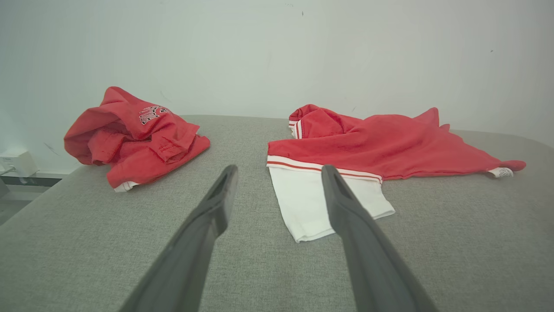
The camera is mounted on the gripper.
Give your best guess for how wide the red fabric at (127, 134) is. ~5.1 inches
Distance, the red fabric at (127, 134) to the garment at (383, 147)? ~15.6 inches
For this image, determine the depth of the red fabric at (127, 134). ~11.9 inches
